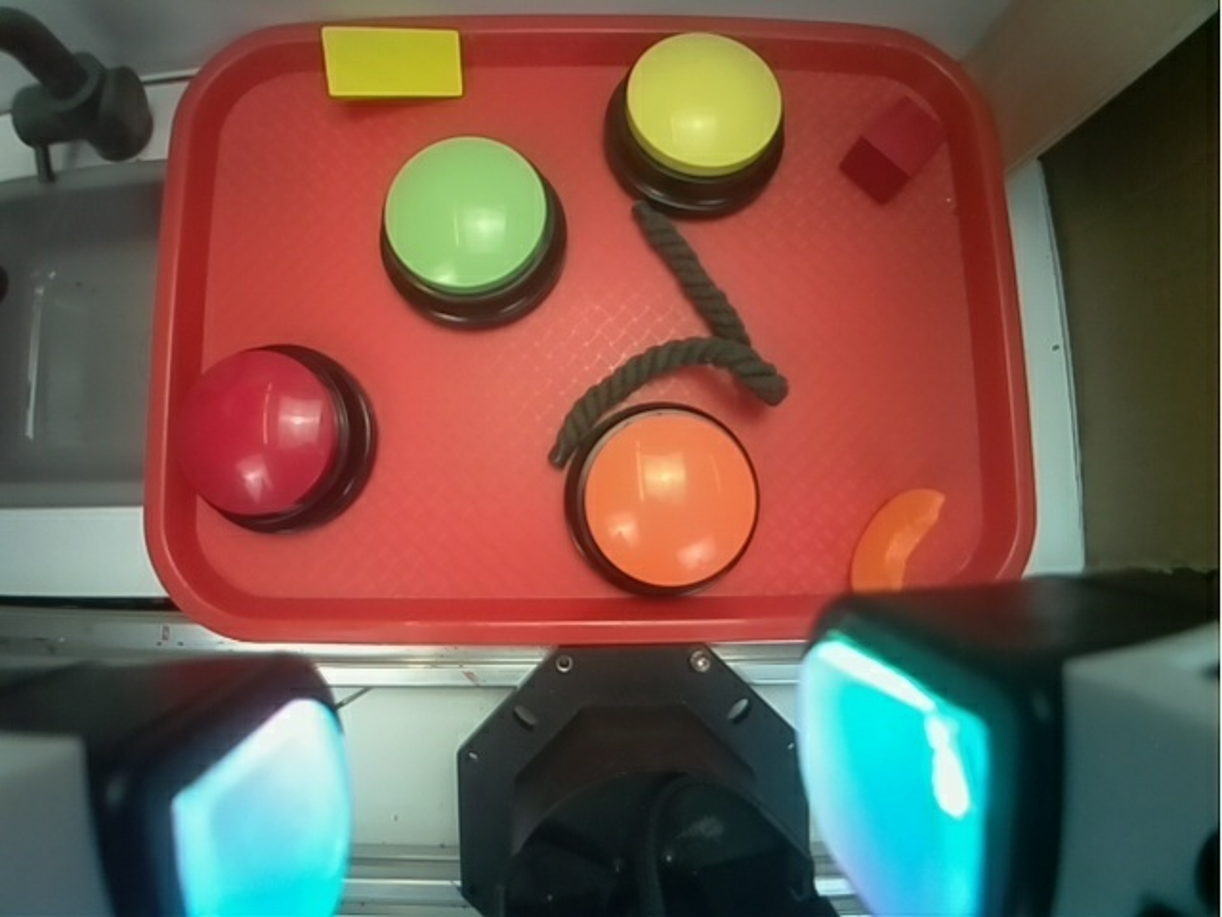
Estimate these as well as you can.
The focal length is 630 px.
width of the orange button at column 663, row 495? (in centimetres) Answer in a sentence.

The span of the orange button at column 663, row 495 from edge to edge is 8 centimetres.

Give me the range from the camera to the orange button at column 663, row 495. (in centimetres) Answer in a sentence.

The range from the camera to the orange button at column 663, row 495 is 26 centimetres.

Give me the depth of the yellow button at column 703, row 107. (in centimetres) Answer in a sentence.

The distance from the camera to the yellow button at column 703, row 107 is 27 centimetres.

